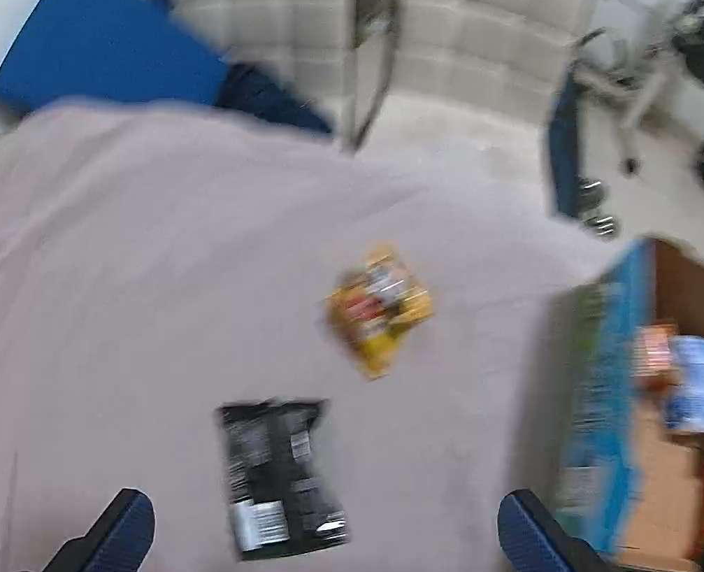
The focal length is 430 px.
The point at (x=321, y=370) appears at a camera distance of 0.344 m.
Checking the point at (x=502, y=23) against the open cardboard box at (x=597, y=403), the one with less depth is the open cardboard box at (x=597, y=403).
From where the picture was taken, the yellow snack packet at (x=380, y=308) is about 0.328 m away.
From the viewpoint of this photo, the black snack packet at (x=282, y=476) is 0.291 m away.
